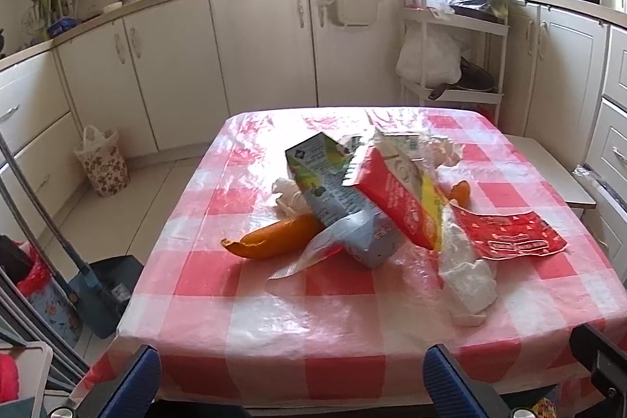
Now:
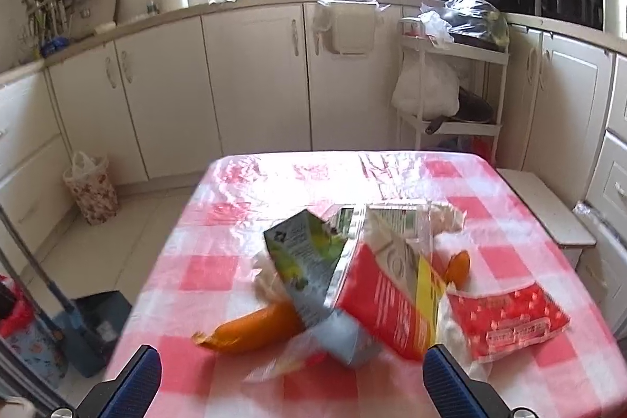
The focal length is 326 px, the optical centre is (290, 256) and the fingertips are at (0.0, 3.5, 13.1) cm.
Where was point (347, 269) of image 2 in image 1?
[361, 162]
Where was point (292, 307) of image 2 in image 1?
[311, 216]
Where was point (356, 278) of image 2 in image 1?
[369, 169]
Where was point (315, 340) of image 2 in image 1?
[334, 234]
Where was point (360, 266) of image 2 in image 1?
[372, 162]
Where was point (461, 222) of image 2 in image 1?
[459, 154]
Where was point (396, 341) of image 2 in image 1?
[406, 224]
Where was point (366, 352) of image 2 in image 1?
[381, 242]
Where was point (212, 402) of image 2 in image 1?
[239, 300]
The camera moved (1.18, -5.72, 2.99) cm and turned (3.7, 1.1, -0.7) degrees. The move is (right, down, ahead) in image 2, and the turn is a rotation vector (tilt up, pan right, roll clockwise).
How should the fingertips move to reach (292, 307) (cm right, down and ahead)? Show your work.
Same point in image 1: (311, 216)
Lens distortion: small
Without the rotation = (311, 216) rotated by (-3.7, -1.1, 0.7) degrees = (305, 237)
Shift in y = 237 − 307 = -70 px
Pixels from centre = 237 − 256 = -19 px
Depth = (focal length × move down − pixels from centre × move ahead) ÷ shift = (326 × (-5.72) − (-19) × 2.99) ÷ (-70) = (-1864.72 − (-56.81)) ÷ (-70) = -1807.91 ÷ (-70) = 25.8 cm
Right of the camera = (x − centre x) × depth ÷ focal length = (292 − 290) × 25.8 ÷ 326 = 0.2 cm
Down from the camera = (y − centre y) × depth ÷ focal length = (307 − 256) × 25.8 ÷ 326 = 4.0 cm
From the fingertips = (right, down, depth) − fingertips = (0.2, 4.0, 25.8) − (0.0, 3.5, 13.1) = (0.2, 0.5, 12.7) cm
Would closing now pinch that exact spot? no
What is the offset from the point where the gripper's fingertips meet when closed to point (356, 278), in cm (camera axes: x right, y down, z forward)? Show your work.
Same point in image 1: (369, 169)
Lens distortion: small
Without the rotation = (369, 169) rotated by (-3.7, -1.1, 0.7) degrees = (362, 192)
Shift in y = 192 − 278 = -86 px
Pixels from centre = 192 − 256 = -64 px
Depth = (focal length × move down − pixels from centre × move ahead) ÷ shift = (326 × (-5.72) − (-64) × 2.99) ÷ (-86) = (-1864.72 − (-191.36)) ÷ (-86) = -1673.36 ÷ (-86) = 19.5 cm
Right of the camera = (x − centre x) × depth ÷ focal length = (356 − 290) × 19.5 ÷ 326 = 3.9 cm
Down from the camera = (y − centre y) × depth ÷ focal length = (278 − 256) × 19.5 ÷ 326 = 1.3 cm
From the fingertips = (right, down, depth) − fingertips = (3.9, 1.3, 19.5) − (0.0, 3.5, 13.1) = (3.9, -2.2, 6.4) cm
Would closing now pinch that exact spot? no
